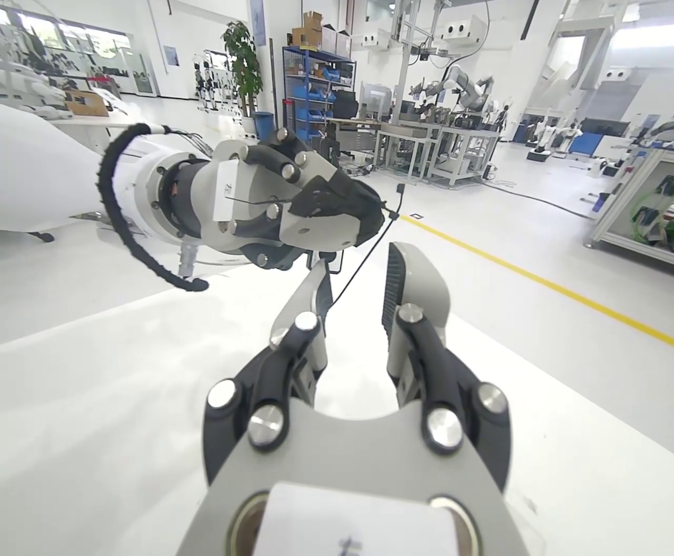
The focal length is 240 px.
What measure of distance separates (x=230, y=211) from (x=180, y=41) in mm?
7192

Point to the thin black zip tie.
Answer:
(364, 260)

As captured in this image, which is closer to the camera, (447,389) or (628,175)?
(447,389)

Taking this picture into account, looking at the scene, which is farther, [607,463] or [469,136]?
[469,136]

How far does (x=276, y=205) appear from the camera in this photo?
0.121 meters

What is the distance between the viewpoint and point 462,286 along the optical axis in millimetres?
1668

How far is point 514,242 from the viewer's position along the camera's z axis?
7.547 feet

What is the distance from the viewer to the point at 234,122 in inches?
194.04

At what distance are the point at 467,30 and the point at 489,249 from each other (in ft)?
13.816

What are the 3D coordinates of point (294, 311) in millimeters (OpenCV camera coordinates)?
(-25, 20, 92)

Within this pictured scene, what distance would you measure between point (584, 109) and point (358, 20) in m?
5.055

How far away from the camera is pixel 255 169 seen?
0.137 m

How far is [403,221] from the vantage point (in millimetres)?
2480

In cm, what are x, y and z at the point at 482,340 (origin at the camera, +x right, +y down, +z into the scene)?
(21.3, 13.7, 39.7)

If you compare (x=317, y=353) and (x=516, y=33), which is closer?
(x=317, y=353)

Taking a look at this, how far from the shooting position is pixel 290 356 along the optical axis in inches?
2.89

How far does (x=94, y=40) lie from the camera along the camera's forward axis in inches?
159.48

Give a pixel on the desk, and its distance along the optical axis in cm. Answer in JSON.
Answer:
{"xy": [131, 378], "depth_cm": 27.6}

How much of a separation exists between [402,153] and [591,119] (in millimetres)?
3932
